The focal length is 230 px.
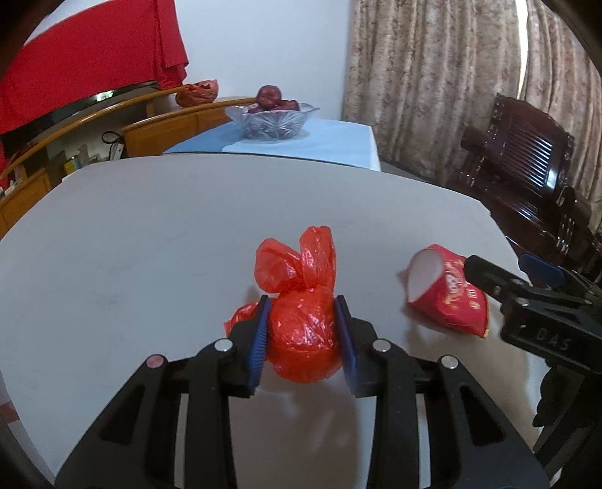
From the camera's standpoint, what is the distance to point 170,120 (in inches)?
34.68

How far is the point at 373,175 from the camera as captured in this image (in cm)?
40.3

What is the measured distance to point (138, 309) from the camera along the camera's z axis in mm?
167

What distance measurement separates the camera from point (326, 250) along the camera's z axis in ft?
0.447

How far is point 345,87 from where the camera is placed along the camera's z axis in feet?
6.742

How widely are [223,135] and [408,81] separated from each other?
184.1 centimetres

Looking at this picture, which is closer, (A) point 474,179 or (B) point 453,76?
(A) point 474,179

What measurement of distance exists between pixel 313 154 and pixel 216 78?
4.551 feet

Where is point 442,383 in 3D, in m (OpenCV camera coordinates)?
(0.044, 0.043, 0.053)

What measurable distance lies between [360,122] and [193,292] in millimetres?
2429

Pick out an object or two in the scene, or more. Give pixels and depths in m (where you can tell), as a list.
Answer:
- glass fruit bowl (271, 120)
- knotted red plastic bag (303, 324): 0.099 m
- white table (151, 233): 0.250 m
- cup (448, 290): 0.157 m

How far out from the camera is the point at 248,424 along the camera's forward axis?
0.111 m

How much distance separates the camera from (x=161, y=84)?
30.87 inches

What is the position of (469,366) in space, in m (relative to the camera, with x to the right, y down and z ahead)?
(0.138, 0.100, 0.136)

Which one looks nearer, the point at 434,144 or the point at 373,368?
the point at 373,368

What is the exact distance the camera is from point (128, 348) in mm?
137

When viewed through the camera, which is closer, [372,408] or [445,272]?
[372,408]

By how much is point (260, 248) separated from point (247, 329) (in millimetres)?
56
